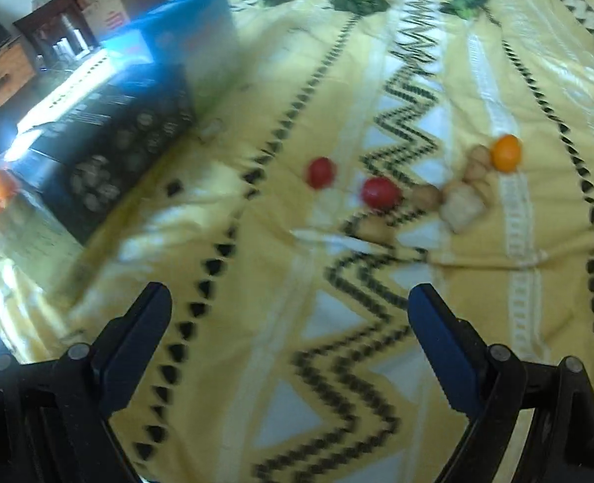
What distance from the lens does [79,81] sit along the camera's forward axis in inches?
24.01

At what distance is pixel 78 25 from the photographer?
1.138m

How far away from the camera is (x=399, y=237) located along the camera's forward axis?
222mm

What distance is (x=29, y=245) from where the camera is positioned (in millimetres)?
223

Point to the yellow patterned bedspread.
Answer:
(537,101)

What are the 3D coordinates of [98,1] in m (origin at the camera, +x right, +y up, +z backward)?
(-1.138, 1.335, -1.038)

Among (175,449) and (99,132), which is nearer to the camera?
(175,449)

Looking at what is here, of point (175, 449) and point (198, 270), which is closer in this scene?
point (175, 449)

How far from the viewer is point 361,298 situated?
7.84 inches

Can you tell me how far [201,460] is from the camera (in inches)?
5.74

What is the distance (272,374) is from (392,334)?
0.249ft

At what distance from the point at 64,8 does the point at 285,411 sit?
7.276 ft

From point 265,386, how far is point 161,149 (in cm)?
23.3

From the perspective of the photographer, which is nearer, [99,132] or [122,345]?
[122,345]

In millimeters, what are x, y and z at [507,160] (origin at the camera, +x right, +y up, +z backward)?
(193, 67, -222)

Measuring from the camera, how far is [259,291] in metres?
0.212

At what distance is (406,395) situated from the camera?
0.482 feet

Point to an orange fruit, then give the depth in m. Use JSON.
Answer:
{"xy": [506, 151], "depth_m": 0.220}

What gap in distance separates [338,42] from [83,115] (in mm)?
391
